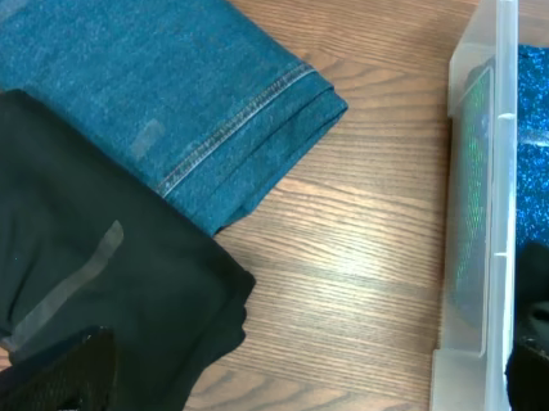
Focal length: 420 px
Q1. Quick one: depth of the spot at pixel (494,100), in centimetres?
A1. 23.3 cm

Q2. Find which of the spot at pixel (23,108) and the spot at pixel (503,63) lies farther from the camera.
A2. the spot at pixel (23,108)

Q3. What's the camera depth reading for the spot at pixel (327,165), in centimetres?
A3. 36.1 cm

